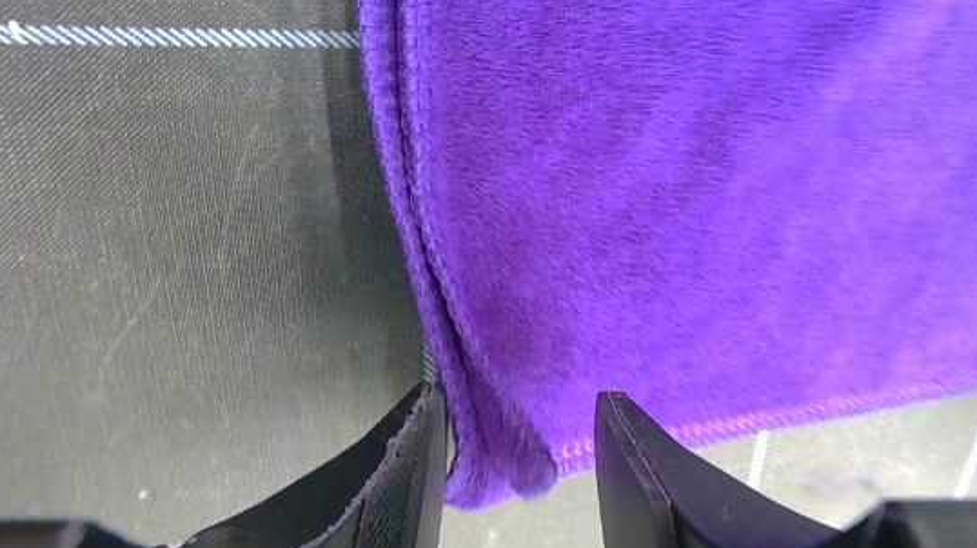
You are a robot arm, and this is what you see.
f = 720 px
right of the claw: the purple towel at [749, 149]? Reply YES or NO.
YES
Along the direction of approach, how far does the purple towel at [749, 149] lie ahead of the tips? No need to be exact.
About 6 centimeters
